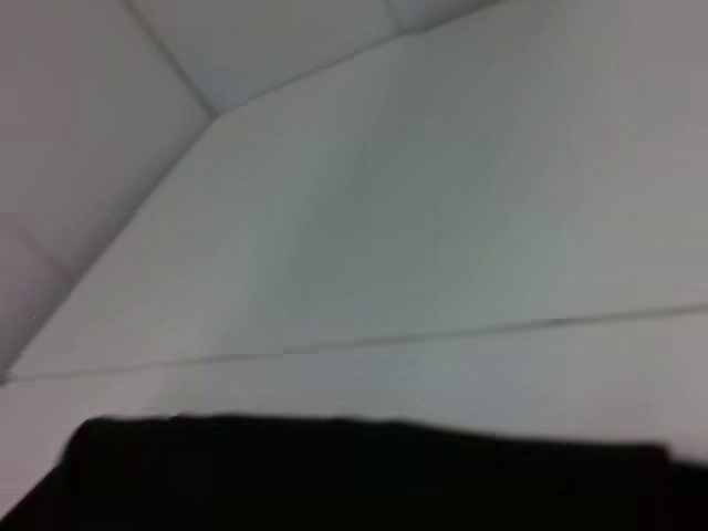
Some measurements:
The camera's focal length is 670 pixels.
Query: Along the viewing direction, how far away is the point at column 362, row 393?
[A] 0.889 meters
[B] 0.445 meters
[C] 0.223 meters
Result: B
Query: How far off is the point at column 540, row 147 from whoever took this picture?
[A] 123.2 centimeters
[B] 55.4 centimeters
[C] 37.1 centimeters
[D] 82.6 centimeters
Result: B
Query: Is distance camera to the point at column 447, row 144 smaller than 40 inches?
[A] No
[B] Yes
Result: B
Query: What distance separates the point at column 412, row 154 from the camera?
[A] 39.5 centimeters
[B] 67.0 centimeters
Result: B
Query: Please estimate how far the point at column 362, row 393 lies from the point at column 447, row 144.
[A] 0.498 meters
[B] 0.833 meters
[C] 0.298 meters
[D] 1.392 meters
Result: C
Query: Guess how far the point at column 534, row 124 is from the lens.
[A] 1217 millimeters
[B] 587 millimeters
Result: B
